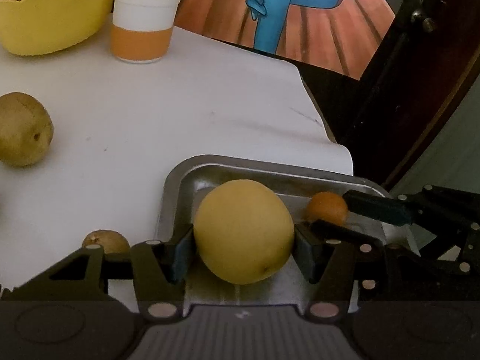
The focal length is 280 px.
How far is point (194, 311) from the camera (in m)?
0.060
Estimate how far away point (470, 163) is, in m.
0.499
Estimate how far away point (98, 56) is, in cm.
29.0
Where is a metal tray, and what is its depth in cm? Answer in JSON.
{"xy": [196, 175], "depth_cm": 20.1}
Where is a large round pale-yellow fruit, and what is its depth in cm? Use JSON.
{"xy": [244, 231], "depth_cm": 12.4}
